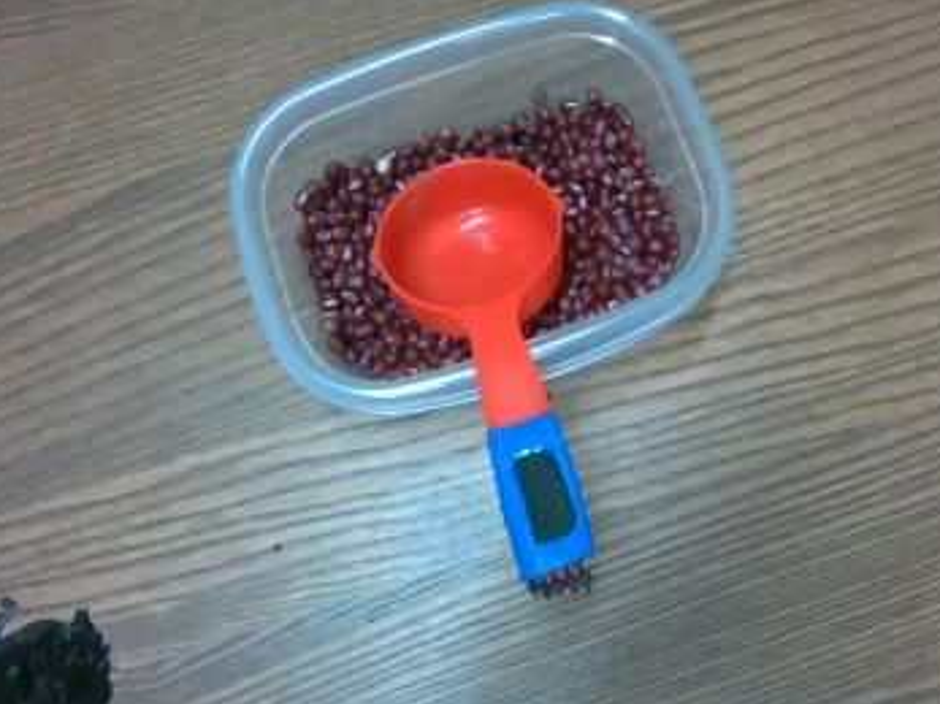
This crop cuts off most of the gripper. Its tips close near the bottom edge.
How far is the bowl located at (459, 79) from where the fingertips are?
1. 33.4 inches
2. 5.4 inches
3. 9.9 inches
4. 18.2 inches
3.
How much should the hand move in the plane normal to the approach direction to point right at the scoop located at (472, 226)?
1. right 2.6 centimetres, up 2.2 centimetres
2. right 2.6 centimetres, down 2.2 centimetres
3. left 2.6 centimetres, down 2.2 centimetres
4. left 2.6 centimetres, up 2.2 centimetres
3.
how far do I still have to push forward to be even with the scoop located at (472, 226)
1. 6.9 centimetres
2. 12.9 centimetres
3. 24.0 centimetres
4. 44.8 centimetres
3.
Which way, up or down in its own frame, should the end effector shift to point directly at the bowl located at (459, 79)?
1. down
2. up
2.
